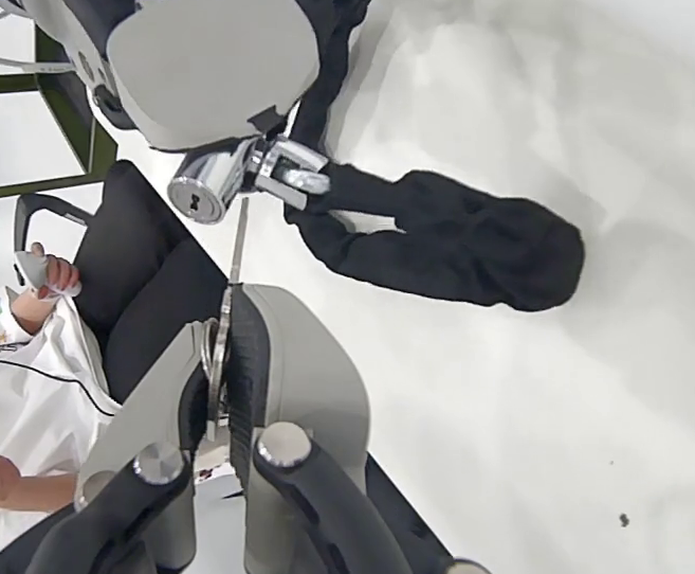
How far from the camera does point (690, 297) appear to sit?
20.9 cm

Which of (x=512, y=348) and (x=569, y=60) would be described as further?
(x=512, y=348)

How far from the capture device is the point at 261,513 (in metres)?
0.078

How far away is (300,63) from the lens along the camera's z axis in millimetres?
147

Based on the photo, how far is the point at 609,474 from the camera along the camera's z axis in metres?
0.249

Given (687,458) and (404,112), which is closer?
(687,458)

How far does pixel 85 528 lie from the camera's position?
0.202ft

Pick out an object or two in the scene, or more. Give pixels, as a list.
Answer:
- silver key (235, 251)

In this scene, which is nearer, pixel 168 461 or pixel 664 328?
pixel 168 461

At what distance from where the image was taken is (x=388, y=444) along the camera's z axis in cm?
35.4

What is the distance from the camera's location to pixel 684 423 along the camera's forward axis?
0.726ft

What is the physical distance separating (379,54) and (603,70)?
0.109 m

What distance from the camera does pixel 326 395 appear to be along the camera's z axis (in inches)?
3.87

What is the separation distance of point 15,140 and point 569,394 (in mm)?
3334

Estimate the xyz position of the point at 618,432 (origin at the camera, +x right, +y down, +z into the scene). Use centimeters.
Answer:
(11.9, 6.5, 24.2)

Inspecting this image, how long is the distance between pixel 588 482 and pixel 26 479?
83.7 centimetres

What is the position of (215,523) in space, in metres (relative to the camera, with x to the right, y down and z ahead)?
(-0.125, 0.225, 0.445)

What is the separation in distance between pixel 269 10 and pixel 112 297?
29.55 inches
